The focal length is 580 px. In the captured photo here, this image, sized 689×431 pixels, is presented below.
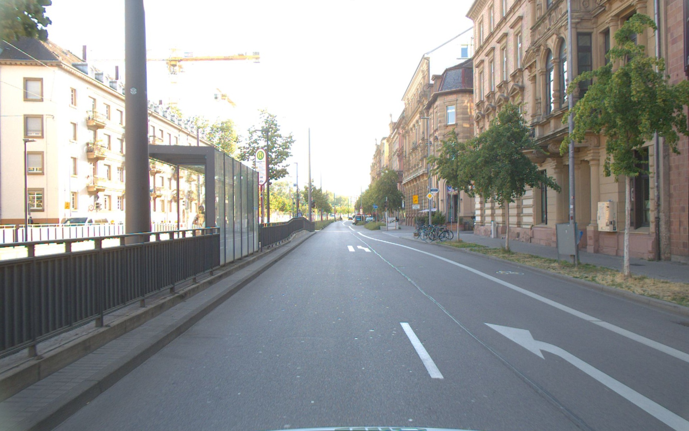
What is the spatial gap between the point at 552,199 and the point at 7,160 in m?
47.5

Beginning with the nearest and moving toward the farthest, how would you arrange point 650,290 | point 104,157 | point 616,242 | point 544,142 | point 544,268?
point 650,290
point 544,268
point 616,242
point 544,142
point 104,157

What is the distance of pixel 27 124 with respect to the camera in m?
52.4

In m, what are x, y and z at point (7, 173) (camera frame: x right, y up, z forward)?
(-30.74, 3.28, 52.00)

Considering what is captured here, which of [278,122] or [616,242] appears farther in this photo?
[278,122]

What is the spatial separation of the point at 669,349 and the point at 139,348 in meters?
6.29

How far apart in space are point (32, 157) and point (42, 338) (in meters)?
54.4

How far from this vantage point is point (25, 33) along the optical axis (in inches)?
214

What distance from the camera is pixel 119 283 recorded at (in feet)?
22.9

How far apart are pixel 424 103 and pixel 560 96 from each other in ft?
147

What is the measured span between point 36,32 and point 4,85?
55.1m

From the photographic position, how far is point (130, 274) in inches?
290

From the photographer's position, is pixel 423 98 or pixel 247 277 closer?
pixel 247 277

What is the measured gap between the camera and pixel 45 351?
5.32 m

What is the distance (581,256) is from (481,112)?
22.8 meters

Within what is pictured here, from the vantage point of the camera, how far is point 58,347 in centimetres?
550

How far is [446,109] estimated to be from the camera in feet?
192

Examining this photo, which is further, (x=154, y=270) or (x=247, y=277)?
(x=247, y=277)

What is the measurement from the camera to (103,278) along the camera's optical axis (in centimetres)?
646

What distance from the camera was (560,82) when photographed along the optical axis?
2406 cm

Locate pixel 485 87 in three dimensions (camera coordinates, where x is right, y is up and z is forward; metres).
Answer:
(9.44, 8.31, 40.45)

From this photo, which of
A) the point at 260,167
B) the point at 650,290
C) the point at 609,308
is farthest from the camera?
the point at 260,167

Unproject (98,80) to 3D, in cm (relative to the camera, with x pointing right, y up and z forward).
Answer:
(-2724, 1360, 6275)
